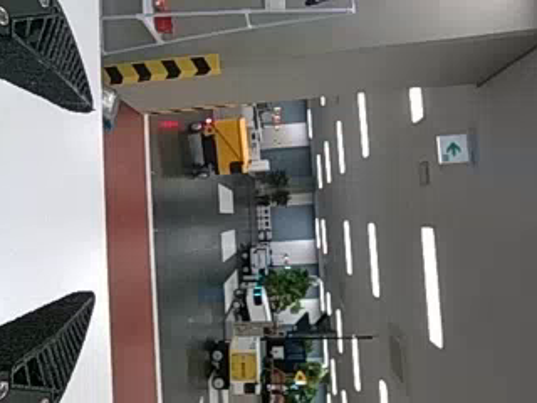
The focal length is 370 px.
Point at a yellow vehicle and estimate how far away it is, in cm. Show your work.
Location: (220, 136)
Endpoints: (217, 121), (221, 173)
Apparent size = sqrt((221 - 217)^2 + (173 - 121)^2) = 52 px
True size: about 68.3 cm
Distance = focal length * true size / apparent size = 370 * 68.3 / 52 = 486.0 cm
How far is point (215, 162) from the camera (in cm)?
496.3
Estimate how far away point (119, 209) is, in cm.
264.0
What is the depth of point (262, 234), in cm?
1046.4
